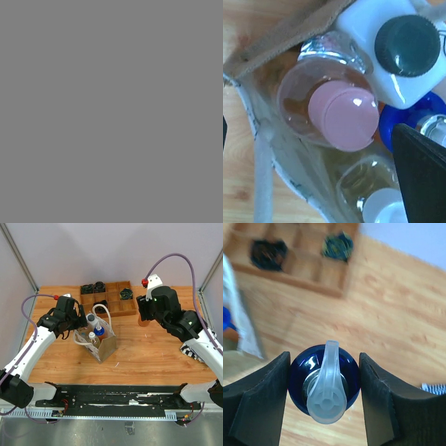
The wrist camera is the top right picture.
**For the dark cap located at (399, 47) and the pink-capped bottle located at (344, 119), whose distance to the camera is larger?
A. the dark cap
B. the pink-capped bottle**
A

**Looking at the picture, what's the actual width of the dark cap located at (399, 47)?
A. 0.011 meters
B. 0.020 meters
C. 0.037 meters
D. 0.006 meters**
C

